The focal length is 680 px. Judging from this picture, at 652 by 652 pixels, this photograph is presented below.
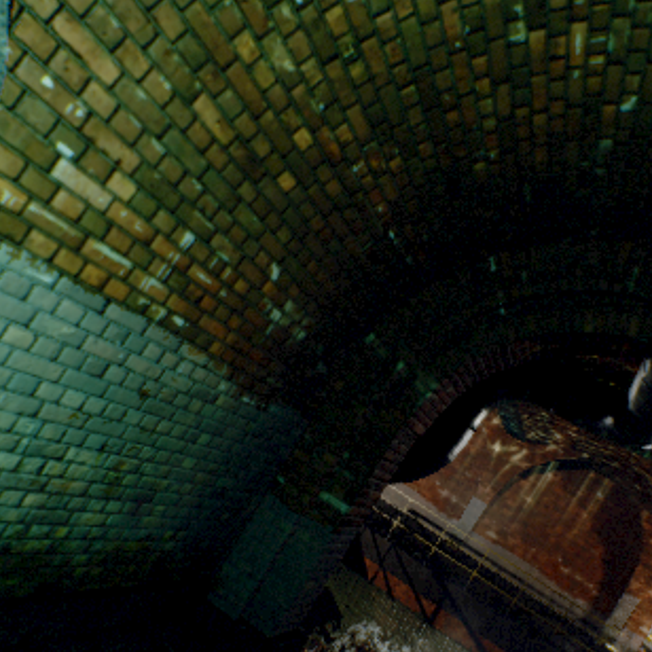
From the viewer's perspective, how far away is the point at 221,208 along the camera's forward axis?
3.52 meters

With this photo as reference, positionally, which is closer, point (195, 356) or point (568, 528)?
point (195, 356)

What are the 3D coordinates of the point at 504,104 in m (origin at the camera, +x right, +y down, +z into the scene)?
(0.97, -1.13, 3.83)

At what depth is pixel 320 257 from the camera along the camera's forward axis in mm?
4394

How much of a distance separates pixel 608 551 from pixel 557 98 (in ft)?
56.3

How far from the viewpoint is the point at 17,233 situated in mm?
2746

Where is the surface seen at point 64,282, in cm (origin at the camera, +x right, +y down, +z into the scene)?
(-105, -14, 302)

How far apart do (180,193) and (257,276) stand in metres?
0.87

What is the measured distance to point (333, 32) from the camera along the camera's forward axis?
124 inches

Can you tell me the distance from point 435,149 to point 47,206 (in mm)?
2165

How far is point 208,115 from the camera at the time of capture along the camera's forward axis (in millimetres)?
3125

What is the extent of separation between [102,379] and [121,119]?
1.24m

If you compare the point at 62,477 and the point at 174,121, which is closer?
the point at 174,121

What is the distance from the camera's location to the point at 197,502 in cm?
479

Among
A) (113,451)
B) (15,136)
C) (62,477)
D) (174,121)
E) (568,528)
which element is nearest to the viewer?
(15,136)

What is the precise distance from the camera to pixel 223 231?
362cm

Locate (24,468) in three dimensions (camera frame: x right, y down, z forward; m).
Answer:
(-1.40, 0.70, 3.29)

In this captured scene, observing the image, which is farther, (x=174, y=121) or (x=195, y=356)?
(x=195, y=356)

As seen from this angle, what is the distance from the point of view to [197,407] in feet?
13.9

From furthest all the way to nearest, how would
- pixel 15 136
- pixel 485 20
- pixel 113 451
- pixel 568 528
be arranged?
1. pixel 568 528
2. pixel 113 451
3. pixel 485 20
4. pixel 15 136

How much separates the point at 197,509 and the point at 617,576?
1650 centimetres

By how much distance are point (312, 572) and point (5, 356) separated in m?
3.34

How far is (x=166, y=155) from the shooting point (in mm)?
3096
